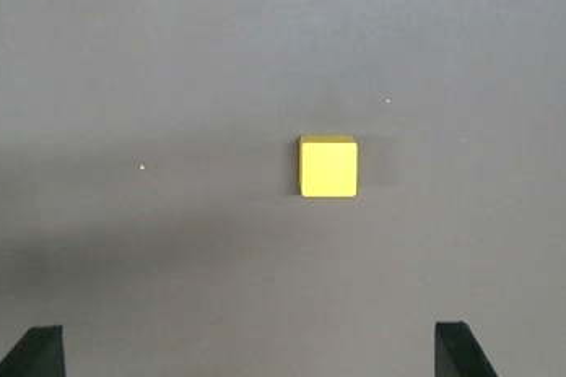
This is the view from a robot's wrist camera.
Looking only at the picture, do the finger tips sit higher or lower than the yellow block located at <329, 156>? lower
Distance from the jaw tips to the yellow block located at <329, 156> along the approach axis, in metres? about 0.406 metres
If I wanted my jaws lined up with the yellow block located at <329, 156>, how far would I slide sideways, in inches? 1.9 inches right
